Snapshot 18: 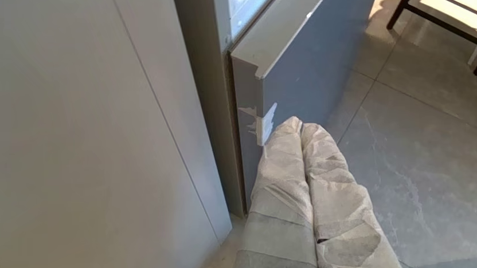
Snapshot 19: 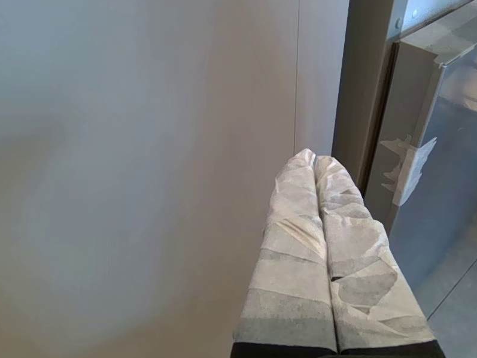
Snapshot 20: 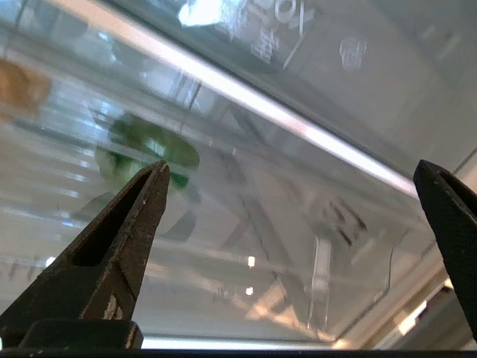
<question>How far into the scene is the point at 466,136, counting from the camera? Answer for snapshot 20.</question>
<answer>It's about 8.5 inches away.</answer>
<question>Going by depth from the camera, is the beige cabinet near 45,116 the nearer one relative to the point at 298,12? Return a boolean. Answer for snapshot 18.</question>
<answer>true</answer>
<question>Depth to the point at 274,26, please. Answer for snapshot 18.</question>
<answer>20.5 inches or so.</answer>
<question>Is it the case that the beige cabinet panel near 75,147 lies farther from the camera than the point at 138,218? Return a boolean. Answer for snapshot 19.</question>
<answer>false</answer>
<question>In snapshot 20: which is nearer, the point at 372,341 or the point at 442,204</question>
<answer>I'd say the point at 442,204.</answer>
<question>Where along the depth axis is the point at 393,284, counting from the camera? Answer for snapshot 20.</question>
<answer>About 10.8 inches from the camera.</answer>
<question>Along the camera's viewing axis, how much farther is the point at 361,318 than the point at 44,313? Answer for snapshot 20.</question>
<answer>by 8.9 inches</answer>
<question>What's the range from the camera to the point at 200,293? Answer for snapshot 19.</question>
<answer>16.3 inches.</answer>
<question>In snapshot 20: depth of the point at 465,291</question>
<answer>About 3.3 inches.</answer>
